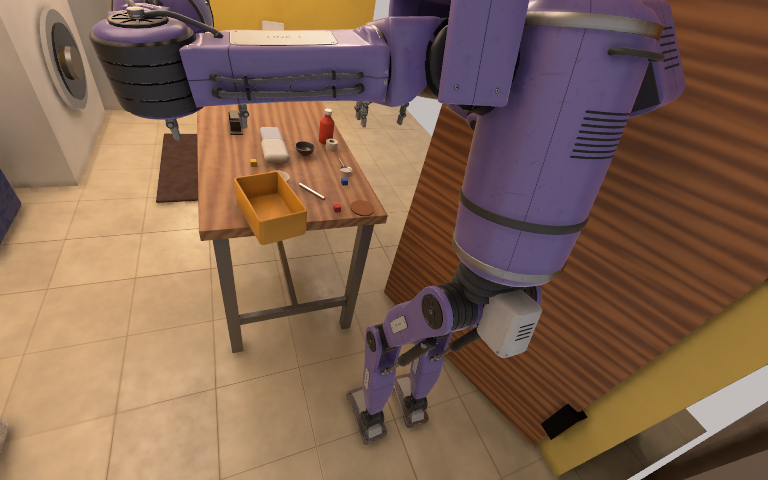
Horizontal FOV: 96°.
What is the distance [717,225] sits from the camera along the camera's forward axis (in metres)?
0.76

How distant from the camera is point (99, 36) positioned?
0.34 meters

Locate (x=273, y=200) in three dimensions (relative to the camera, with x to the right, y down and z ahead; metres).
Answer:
(-0.355, -0.127, 1.104)

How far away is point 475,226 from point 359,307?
4.087 feet

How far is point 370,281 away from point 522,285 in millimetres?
1337

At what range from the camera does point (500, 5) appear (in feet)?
1.34

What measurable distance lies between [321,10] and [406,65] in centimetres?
359.8

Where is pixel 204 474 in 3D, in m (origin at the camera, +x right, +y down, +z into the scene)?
(-0.594, 0.776, 1.139)

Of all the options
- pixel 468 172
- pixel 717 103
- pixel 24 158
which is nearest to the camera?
pixel 468 172

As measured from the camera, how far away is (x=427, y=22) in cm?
43.1

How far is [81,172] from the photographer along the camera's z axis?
2.07 m

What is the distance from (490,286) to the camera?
67.3cm

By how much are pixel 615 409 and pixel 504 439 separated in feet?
1.61

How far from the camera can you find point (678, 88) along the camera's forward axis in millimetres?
602

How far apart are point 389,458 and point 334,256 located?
3.467 feet

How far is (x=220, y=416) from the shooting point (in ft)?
4.18

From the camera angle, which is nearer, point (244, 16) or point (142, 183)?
point (142, 183)

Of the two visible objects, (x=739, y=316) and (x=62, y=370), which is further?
(x=62, y=370)

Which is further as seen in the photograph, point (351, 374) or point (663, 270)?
point (351, 374)

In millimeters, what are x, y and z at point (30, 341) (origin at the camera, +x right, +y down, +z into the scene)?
(-1370, 393, 1333)

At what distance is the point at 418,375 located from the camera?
1234 mm

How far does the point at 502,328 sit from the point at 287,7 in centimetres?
366.7

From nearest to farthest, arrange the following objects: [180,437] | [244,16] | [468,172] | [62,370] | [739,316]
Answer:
[468,172], [739,316], [180,437], [62,370], [244,16]
